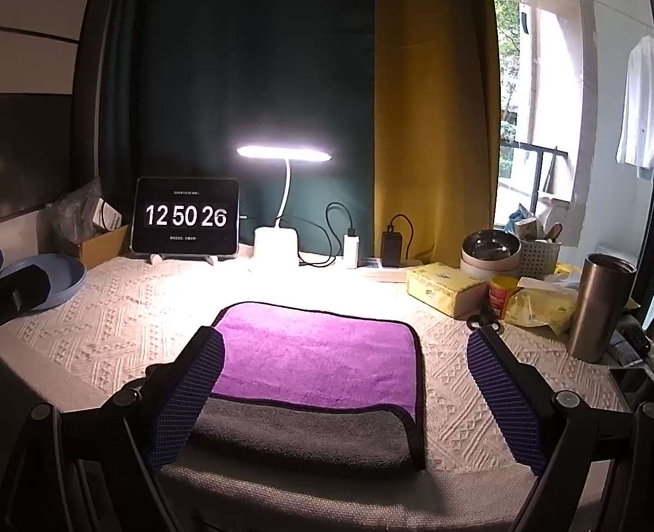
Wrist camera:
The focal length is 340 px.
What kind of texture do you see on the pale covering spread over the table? It has a raised, woven-looking geometric texture.
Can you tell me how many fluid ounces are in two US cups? Two US cups hold 16 US fluid ounces.
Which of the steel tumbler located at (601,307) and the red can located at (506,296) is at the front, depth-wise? The steel tumbler.
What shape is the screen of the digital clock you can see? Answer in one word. Rectangular
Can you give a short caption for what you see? A purple and grey cloth lies between two gripper arms on a lamp-lit table.
